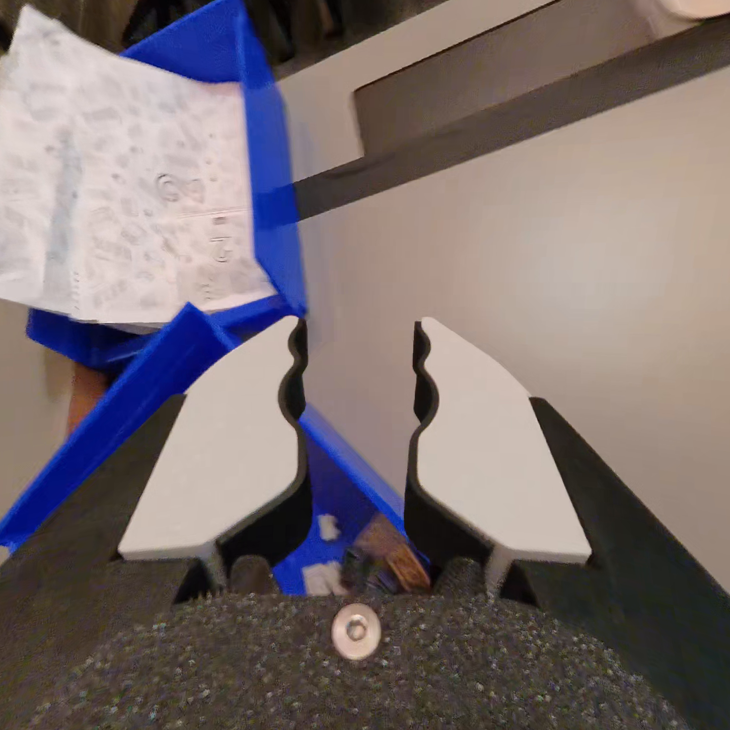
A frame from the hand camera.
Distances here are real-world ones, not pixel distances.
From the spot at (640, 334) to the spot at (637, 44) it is 9.8 inches.
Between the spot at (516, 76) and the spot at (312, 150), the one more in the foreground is the spot at (516, 76).
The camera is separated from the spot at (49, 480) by 11.0 inches.
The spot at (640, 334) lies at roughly 10.6 inches from the camera.
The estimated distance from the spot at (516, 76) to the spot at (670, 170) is 6.2 inches.
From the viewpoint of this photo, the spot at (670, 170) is 11.3 inches away.
